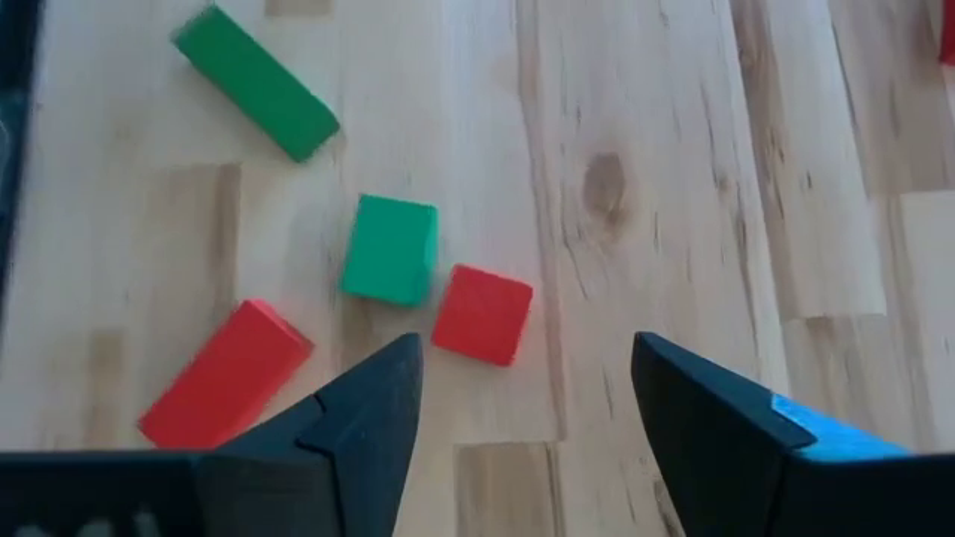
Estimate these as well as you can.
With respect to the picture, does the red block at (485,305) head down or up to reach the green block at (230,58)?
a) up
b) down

a

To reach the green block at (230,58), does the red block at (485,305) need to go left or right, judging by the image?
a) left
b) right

a

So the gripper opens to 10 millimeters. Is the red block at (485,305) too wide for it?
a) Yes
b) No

a

